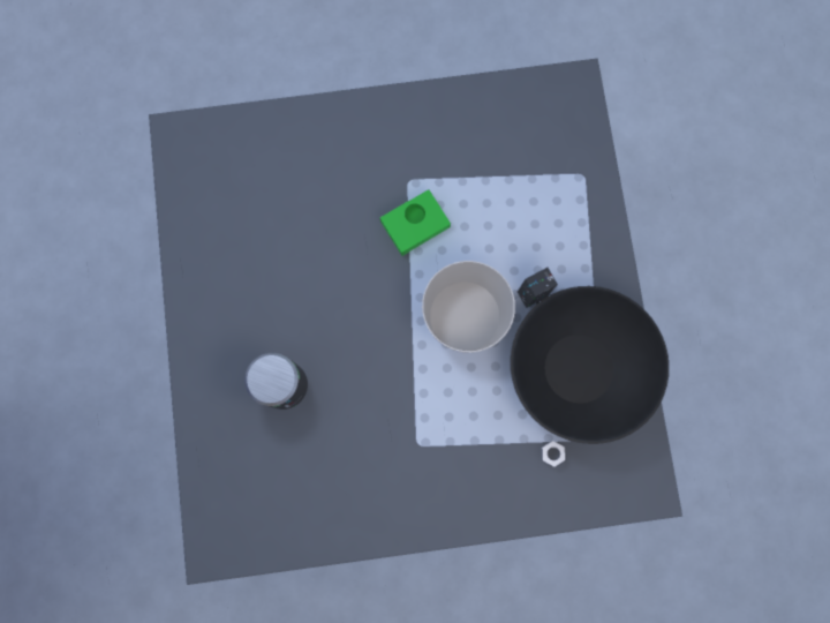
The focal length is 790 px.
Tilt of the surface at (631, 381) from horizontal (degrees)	37
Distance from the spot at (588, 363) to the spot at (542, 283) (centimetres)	16.4
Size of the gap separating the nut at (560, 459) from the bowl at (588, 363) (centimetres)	2.7
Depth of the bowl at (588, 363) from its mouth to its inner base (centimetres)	7.6
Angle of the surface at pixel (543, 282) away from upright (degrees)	89
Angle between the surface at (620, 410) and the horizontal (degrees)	42
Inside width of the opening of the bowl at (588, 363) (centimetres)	22.0
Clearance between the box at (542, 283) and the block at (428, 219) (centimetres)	14.5
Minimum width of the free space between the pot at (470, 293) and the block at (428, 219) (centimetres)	7.3
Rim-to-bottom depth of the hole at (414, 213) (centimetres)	2.2
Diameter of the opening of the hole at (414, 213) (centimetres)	3.3
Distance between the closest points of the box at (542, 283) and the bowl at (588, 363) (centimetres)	0.6
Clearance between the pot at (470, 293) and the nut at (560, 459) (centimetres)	17.0
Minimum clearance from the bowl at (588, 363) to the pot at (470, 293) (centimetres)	1.2
